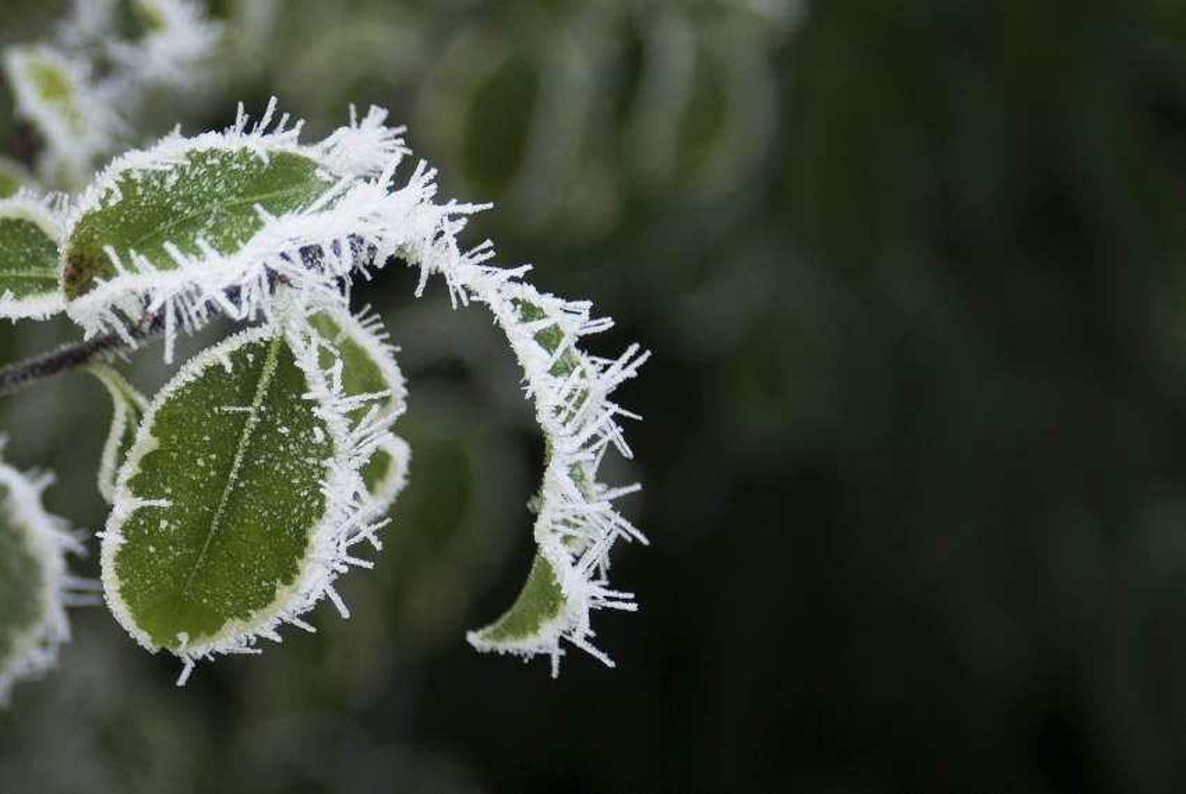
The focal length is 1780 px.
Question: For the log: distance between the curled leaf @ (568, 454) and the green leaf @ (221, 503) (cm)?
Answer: It comes to 3.3 cm.

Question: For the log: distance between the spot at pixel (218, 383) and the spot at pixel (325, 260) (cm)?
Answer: It comes to 1.7 cm.

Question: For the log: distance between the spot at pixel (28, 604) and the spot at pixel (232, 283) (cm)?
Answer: It comes to 6.8 cm.

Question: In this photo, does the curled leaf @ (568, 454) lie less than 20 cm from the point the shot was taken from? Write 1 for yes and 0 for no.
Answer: 1

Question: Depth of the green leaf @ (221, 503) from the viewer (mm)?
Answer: Maybe 165 mm.

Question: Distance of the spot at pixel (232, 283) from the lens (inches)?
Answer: Its depth is about 6.0 in.

